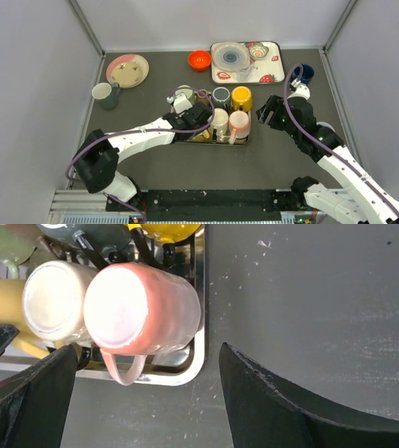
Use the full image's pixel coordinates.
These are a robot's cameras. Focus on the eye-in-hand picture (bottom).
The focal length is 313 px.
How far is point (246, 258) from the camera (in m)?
0.322
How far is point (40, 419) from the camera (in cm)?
10.1
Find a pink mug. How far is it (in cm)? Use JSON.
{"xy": [140, 311], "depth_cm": 25.7}
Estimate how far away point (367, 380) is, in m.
0.271
